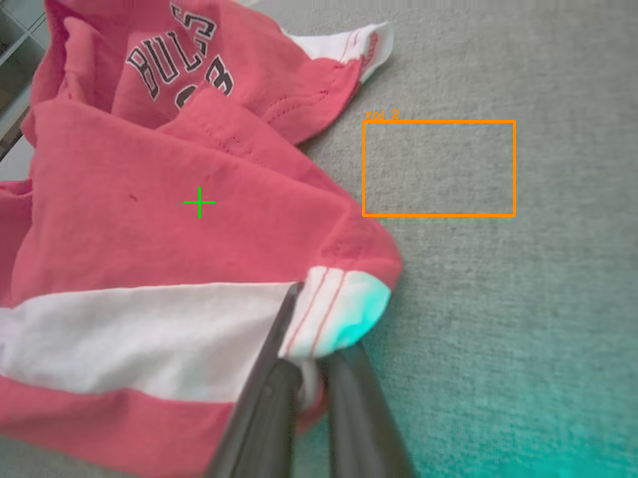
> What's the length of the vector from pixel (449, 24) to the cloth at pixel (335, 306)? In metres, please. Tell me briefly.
approx 0.132 meters
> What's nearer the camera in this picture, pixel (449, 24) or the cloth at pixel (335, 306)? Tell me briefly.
Closer: the cloth at pixel (335, 306)
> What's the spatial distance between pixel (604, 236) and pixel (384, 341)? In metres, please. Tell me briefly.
About 0.059 meters.
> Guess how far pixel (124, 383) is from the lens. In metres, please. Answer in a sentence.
I'd estimate 0.097 meters.
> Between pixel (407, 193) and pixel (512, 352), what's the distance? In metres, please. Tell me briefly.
Straight line: 0.055 meters.
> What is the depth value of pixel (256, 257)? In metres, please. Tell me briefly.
Roughly 0.103 meters.
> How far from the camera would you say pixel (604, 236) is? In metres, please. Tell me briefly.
Close to 0.079 meters.
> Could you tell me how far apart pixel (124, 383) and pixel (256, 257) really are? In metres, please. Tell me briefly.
Approximately 0.058 meters.
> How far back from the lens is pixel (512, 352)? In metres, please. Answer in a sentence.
I'd say 0.076 meters.
